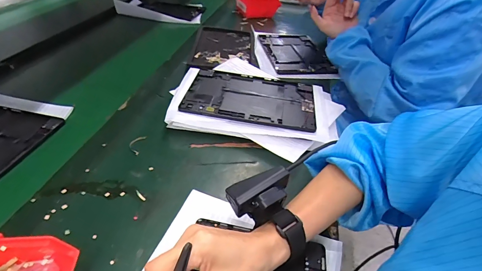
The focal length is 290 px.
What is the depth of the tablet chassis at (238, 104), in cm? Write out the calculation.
Endpoints: (187, 89), (314, 109)
True size ≈ 24.5 cm
Size in the image = sqrt((314 - 187)^2 + (109 - 89)^2) = 129 px
Depth = focal length * true size / size in the image = 290 * 24.5 / 129 = 55.1 cm
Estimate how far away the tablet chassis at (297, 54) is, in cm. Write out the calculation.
Endpoints: (257, 35), (338, 76)
True size ≈ 25.2 cm
Size in the image = sqrt((338 - 257)^2 + (76 - 35)^2) = 91 px
Depth = focal length * true size / size in the image = 290 * 25.2 / 91 = 80.3 cm
